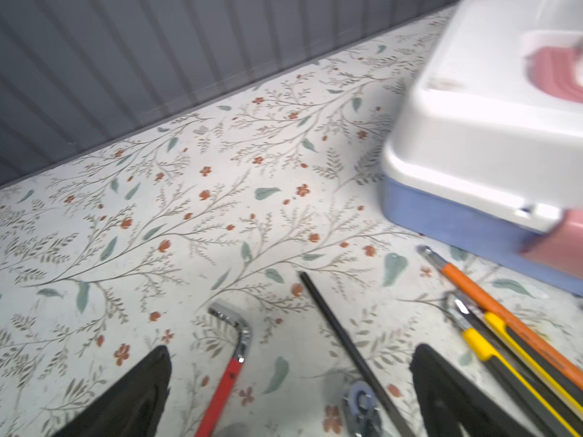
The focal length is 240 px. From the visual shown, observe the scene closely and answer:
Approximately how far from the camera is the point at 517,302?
19.4 cm

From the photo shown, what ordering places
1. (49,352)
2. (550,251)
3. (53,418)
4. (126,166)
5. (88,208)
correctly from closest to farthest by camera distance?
(550,251) < (53,418) < (49,352) < (88,208) < (126,166)

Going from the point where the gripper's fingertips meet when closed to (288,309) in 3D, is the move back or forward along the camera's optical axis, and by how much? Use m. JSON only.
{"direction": "forward", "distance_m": 0.129}

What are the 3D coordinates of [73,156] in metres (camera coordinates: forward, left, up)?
(0.459, 0.409, 0.109)

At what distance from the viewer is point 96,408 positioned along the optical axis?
2.55 inches

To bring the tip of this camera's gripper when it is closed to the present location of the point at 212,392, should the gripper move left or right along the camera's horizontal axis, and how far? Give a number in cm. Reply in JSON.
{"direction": "left", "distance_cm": 6.4}

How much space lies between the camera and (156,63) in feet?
1.30

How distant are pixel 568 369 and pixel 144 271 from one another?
367mm

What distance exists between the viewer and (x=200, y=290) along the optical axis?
0.25 metres

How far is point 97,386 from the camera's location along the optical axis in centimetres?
22.0

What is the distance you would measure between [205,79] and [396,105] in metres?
0.33

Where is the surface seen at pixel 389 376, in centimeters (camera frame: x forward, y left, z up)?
(18.4, -7.4, -11.1)

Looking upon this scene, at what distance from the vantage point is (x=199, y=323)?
0.23 m

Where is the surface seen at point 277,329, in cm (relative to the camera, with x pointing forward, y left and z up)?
(21.6, 1.2, -9.1)

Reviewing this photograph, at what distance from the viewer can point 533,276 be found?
193 millimetres

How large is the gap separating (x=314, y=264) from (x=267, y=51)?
381mm

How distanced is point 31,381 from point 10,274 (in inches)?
5.98

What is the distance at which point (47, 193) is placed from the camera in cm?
37.9

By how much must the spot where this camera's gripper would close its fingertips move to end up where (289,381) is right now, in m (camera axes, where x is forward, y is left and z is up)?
(0.101, 0.000, -0.070)

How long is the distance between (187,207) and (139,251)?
0.237 feet

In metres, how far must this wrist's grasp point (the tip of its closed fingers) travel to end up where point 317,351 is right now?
0.12

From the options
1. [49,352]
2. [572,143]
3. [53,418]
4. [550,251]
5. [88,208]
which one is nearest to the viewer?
[572,143]

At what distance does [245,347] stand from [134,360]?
0.11 metres

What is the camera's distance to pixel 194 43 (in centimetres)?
39.3

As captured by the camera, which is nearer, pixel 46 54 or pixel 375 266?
pixel 375 266

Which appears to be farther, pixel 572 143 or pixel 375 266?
pixel 375 266

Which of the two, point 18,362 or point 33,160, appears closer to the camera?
point 18,362
